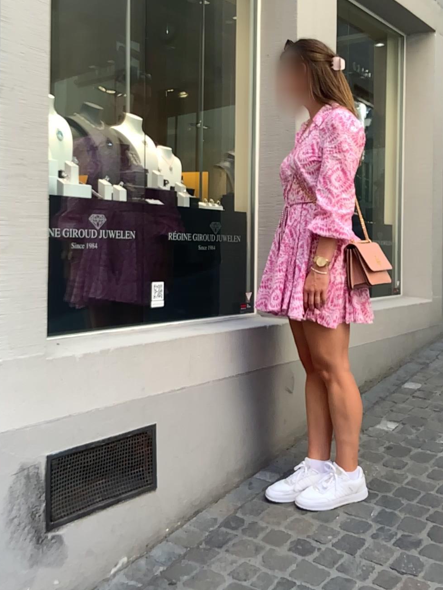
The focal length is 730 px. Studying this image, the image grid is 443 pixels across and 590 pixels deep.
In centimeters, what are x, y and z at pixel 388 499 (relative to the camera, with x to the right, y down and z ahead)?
(62, 75, 272)

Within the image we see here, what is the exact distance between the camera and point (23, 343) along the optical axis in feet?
6.65

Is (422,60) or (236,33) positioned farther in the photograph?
(422,60)

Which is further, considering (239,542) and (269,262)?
(269,262)

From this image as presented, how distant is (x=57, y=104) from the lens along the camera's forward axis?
335 centimetres

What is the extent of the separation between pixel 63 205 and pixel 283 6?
56.3 inches

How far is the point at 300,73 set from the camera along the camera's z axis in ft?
8.72

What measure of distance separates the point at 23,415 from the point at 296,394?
1.27 m

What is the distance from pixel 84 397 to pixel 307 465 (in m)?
1.00

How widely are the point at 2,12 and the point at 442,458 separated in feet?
7.69

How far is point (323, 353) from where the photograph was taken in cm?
268

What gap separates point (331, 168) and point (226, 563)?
1354mm

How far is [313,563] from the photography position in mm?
2360

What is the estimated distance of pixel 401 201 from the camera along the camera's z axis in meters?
4.64

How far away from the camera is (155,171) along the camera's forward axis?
10.3 ft

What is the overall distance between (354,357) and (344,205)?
1.47 m

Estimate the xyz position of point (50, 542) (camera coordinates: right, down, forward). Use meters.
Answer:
(-0.49, 0.71, 2.14)

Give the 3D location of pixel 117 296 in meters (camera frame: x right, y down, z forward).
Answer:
(-0.38, 0.00, 2.68)

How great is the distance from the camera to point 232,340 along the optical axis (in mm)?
2870

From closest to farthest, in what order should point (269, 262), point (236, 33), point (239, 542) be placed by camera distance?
point (239, 542), point (269, 262), point (236, 33)

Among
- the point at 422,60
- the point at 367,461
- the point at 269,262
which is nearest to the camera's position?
the point at 269,262

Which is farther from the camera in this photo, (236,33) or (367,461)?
(236,33)

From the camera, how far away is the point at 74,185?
264 centimetres
